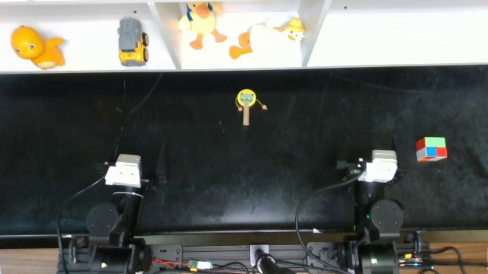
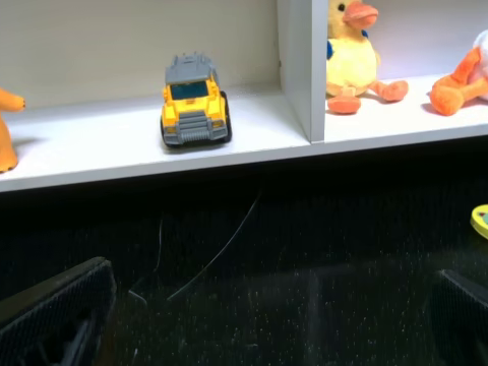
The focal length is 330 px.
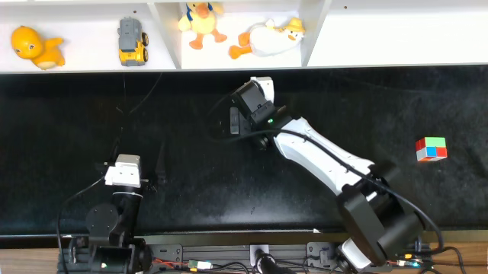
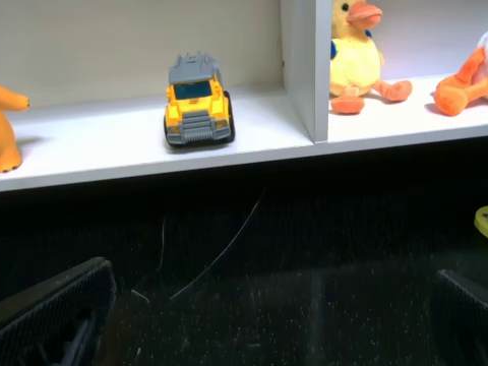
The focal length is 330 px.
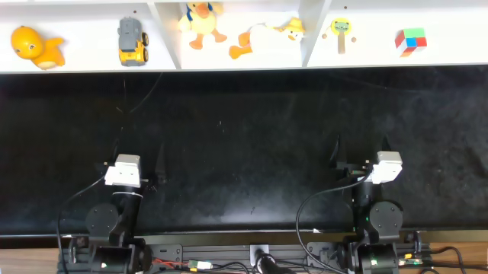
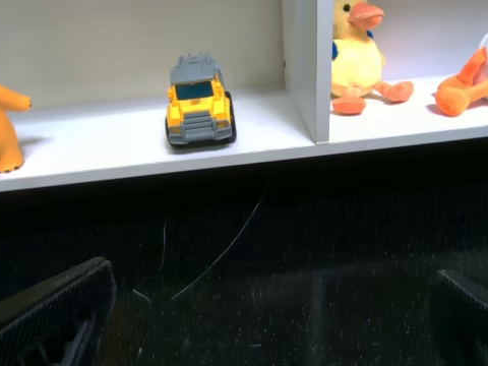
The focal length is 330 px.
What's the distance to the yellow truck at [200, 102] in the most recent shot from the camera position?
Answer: 28.7 centimeters
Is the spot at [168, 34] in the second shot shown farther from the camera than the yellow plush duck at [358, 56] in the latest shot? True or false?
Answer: True
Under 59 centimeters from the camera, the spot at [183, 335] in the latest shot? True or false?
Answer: True
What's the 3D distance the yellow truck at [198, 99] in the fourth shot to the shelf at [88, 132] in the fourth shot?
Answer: 15.7 centimeters
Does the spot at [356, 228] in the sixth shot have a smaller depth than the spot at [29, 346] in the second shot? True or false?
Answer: False
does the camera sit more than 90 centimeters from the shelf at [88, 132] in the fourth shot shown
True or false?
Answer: False
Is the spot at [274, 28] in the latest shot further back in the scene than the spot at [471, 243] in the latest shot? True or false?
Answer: True
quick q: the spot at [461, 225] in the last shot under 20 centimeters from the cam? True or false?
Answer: False
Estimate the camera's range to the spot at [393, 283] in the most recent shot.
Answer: 26.9 centimeters
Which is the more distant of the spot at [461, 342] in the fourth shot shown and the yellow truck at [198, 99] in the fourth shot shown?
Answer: The yellow truck at [198, 99] in the fourth shot shown
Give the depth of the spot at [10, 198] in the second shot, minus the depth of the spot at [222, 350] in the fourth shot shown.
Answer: 19.8 centimeters
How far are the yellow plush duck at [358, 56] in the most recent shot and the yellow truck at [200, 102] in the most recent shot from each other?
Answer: 17.6 centimeters
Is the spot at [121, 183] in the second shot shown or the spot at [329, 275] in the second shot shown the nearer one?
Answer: The spot at [329, 275] in the second shot shown
